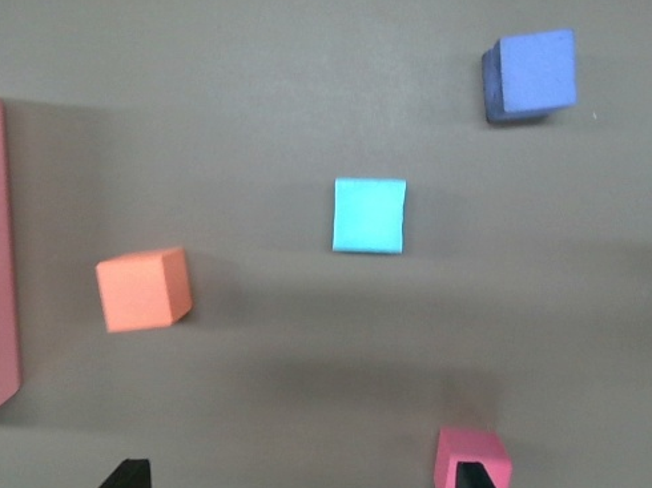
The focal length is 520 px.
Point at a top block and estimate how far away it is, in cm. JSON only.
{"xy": [527, 69], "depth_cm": 41.0}
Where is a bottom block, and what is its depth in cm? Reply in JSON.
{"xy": [459, 444], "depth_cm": 50.6}
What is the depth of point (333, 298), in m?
0.512
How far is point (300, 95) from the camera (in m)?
0.477
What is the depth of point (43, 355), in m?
0.536
